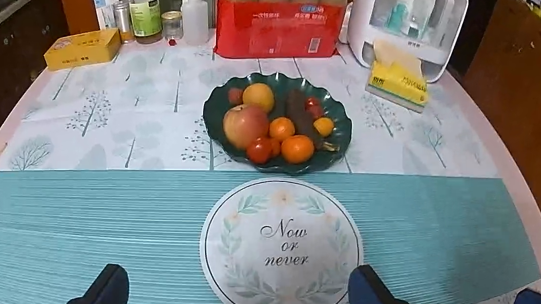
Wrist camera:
gripper opening for the apple at (246, 122): 6.4cm.
larger camera distance the dark green scalloped plate at (216, 107) or the yellow box at (91, 47): The yellow box.
